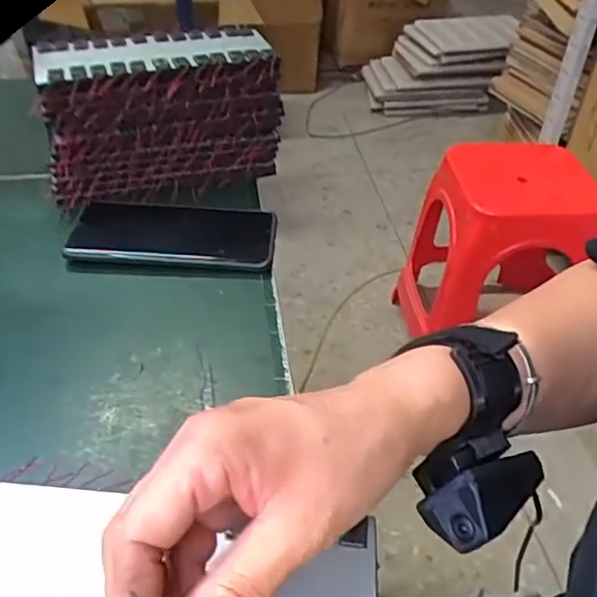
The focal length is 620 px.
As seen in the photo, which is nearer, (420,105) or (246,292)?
(246,292)

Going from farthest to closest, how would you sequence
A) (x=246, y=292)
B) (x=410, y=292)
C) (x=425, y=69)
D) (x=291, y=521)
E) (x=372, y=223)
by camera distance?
(x=425, y=69) > (x=372, y=223) > (x=410, y=292) > (x=246, y=292) > (x=291, y=521)

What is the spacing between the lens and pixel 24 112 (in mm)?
497

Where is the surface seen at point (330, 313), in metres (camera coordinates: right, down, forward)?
(0.076, 0.035, 1.474)

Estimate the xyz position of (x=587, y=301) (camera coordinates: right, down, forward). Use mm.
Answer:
(155, 2, 331)

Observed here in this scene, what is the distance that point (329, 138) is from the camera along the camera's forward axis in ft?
6.79

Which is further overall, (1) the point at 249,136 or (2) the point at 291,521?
(1) the point at 249,136

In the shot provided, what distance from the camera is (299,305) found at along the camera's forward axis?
144.4cm

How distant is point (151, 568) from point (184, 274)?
30.1 centimetres

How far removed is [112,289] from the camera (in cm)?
46.8

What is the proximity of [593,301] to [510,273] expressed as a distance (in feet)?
4.05

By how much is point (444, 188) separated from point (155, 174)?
0.77m

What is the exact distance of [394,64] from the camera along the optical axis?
2.11m

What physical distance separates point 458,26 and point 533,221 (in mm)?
1240

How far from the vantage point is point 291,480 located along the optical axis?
214mm

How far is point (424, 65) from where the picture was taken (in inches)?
82.43

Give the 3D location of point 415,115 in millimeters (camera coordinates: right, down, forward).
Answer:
(407, -637, 2154)

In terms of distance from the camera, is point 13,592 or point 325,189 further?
point 325,189

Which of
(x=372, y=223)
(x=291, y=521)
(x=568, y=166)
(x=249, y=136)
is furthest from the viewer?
(x=372, y=223)

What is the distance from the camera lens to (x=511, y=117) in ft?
5.92

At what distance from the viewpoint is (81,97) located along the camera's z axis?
0.50 metres

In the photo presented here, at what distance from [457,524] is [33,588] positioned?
0.18m

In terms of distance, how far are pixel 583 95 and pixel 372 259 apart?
2.063ft
